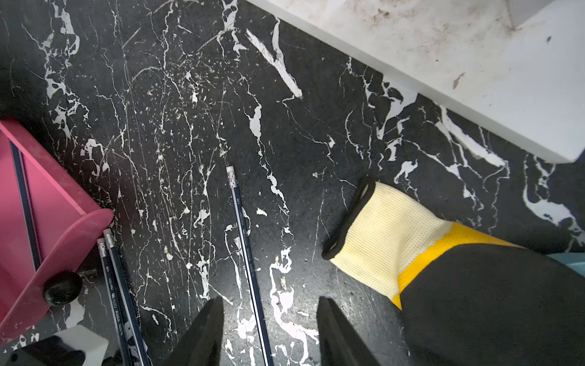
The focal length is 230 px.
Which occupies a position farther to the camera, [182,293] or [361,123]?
[182,293]

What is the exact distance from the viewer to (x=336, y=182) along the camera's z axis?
206mm

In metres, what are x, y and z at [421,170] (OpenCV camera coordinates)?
(0.105, -0.010, 0.198)

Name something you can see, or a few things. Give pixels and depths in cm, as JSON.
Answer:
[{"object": "single dark blue pencil", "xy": [248, 255], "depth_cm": 21.1}, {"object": "yellow-cuffed black glove", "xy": [483, 291], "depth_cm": 17.0}]

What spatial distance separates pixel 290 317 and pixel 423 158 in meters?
0.174

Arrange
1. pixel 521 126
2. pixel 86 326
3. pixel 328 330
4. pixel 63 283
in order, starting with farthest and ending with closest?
pixel 86 326, pixel 63 283, pixel 521 126, pixel 328 330

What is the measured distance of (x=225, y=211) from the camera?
21.9cm

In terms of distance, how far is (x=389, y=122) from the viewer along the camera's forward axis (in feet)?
0.657

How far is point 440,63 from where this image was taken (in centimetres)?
18.1

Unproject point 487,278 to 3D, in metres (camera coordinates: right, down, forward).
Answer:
(0.131, 0.060, 0.169)

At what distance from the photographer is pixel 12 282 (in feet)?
0.748

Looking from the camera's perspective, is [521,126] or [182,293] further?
[182,293]

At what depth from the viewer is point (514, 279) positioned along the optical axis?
166 mm

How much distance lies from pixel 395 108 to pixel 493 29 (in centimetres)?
7.6

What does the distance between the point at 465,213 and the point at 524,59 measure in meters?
0.108

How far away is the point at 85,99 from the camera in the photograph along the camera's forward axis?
0.235 m

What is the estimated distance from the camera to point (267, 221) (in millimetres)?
215

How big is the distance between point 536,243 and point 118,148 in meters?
0.383
